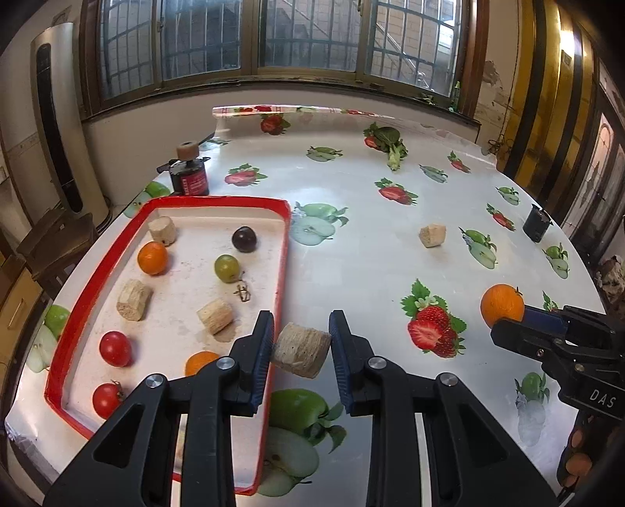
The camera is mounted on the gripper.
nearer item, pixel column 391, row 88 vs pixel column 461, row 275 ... Pixel column 461, row 275.
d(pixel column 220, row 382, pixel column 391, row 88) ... 150.5 centimetres.
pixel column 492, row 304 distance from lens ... 11.9 centimetres.
